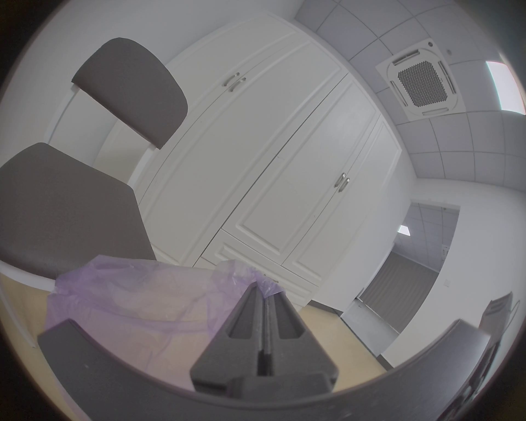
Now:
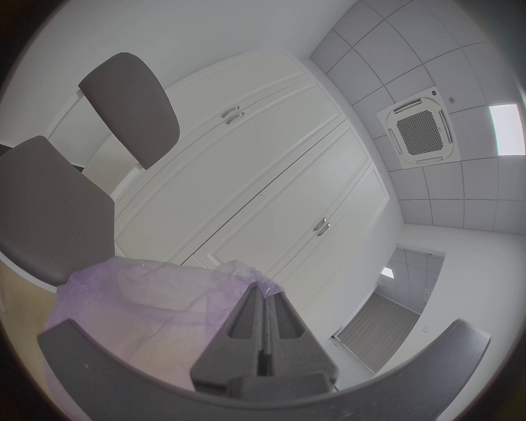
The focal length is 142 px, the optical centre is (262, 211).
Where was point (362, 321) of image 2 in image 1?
[382, 280]
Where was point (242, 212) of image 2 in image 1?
[262, 176]
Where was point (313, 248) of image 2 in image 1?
[335, 204]
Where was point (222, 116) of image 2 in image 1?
[224, 85]
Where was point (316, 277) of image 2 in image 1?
[341, 234]
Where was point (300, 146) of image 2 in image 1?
[308, 104]
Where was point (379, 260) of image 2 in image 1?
[396, 217]
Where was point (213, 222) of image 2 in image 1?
[236, 192]
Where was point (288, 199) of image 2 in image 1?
[305, 158]
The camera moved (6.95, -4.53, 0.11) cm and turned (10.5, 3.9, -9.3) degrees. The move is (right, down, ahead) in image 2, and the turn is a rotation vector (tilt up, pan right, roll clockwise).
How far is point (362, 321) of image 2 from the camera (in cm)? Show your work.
In image 1: (382, 280)
Lens distortion: too large to triangulate
Depth by eye ≈ 416.9 cm
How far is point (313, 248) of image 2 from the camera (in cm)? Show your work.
In image 1: (335, 204)
Lens distortion: too large to triangulate
Depth by eye ≈ 80.2 cm
